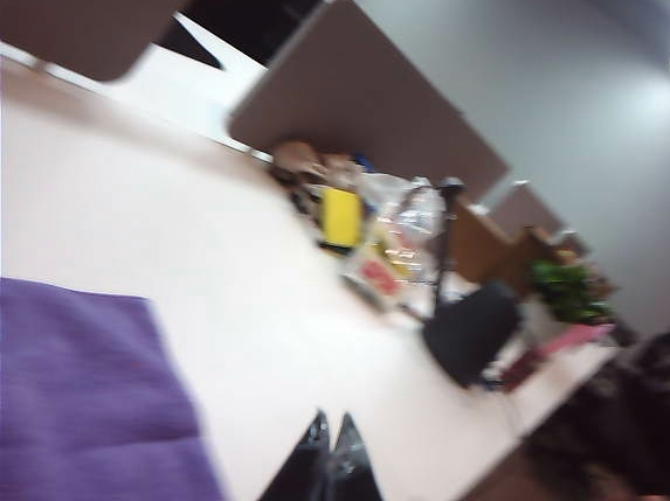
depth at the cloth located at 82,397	37.2 cm
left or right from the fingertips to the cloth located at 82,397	left
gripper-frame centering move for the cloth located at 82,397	left: 20.3 cm; down: 20.9 cm
